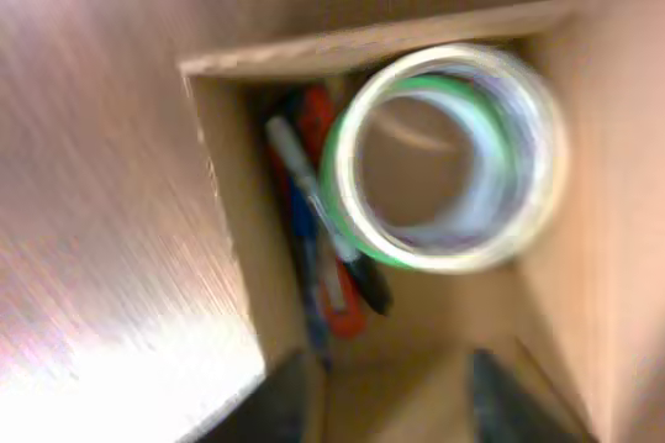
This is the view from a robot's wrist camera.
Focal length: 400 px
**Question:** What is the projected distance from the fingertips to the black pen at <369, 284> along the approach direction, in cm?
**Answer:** 14.0

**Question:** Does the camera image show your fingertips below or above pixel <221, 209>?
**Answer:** below

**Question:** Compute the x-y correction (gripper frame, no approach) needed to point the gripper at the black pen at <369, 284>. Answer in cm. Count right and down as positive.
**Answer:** (-1.4, 7.1)

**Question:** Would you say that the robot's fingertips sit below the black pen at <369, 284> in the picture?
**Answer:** yes

